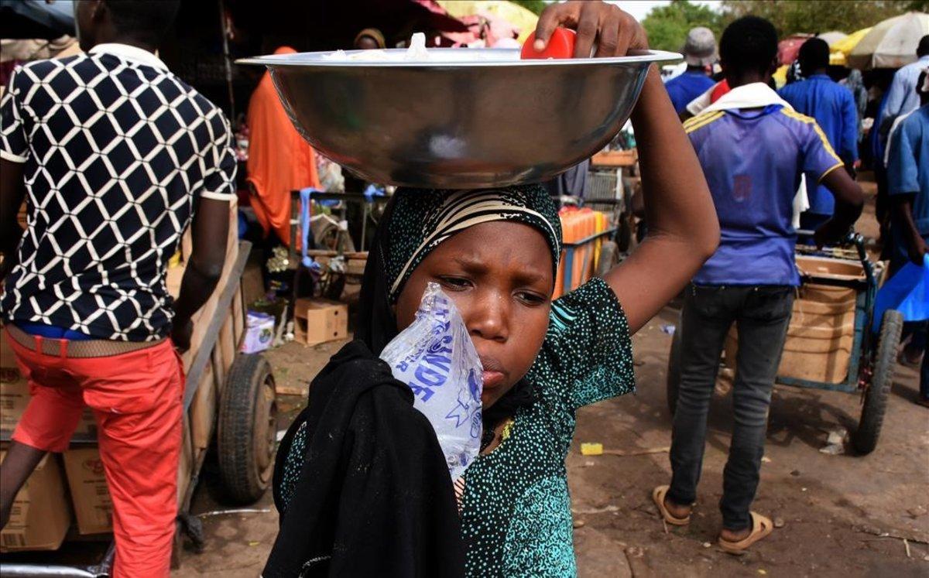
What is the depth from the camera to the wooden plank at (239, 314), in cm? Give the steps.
Opposite edges: (240, 285), (240, 349)
Real size parallel to the image plane ≈ 37.6 cm
Size in pixels = 349 − 285 = 64 px
Focal length ≈ 740 px
Distance = focal length × real size / size in pixels = 740 × 37.6 / 64 = 434.8 cm
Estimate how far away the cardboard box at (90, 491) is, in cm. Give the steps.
Opposite edges: (79, 447), (98, 534)
Real size parallel to the image plane ≈ 34.4 cm
Size in pixels = √((98 − 79)² + (534 − 447)²) = 89 px
Distance = focal length × real size / size in pixels = 740 × 34.4 / 89 = 286.0 cm
